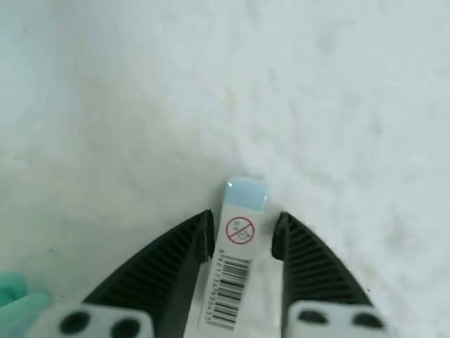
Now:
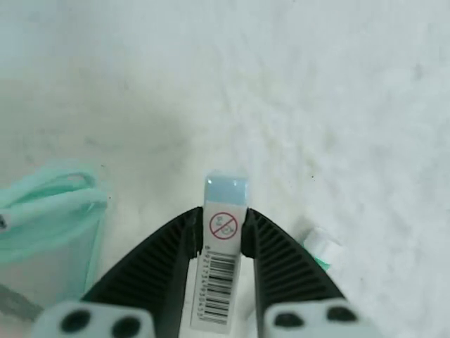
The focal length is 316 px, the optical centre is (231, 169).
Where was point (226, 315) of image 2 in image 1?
moved
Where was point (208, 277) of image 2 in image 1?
moved
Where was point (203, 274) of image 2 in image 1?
moved
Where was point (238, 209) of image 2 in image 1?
moved
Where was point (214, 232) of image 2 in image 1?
moved
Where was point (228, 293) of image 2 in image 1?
moved
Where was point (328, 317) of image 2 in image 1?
on the gripper
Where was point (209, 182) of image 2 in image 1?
moved
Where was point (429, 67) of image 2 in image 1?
out of view
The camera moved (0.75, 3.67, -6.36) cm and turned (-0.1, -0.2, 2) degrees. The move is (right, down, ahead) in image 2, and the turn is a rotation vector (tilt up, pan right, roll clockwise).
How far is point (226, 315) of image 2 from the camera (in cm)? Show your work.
Match in image 1: it moved, so can't triangulate
Estimated depth ≈ 13.5 cm
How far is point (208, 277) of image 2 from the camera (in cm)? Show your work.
Match in image 1: it moved, so can't triangulate
Estimated depth ≈ 13.4 cm
